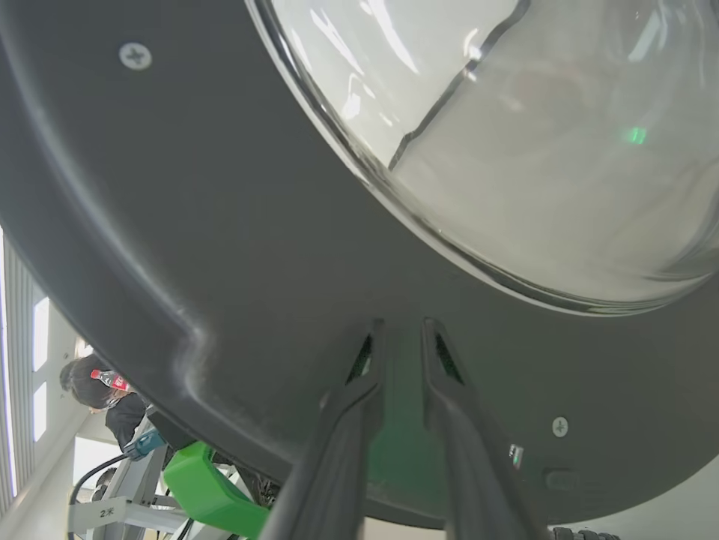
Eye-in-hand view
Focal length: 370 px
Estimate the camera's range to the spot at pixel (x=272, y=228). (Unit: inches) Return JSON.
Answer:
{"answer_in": 3.5}
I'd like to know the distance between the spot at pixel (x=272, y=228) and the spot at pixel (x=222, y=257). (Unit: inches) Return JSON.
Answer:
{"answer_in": 0.5}
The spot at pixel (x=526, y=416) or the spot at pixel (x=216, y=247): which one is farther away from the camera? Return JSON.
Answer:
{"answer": "spot at pixel (x=526, y=416)"}
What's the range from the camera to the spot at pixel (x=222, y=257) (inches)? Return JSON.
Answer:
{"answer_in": 3.4}
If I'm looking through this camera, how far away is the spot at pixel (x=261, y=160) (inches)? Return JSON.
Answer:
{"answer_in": 3.5}
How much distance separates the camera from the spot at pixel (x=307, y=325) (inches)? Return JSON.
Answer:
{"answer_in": 3.6}
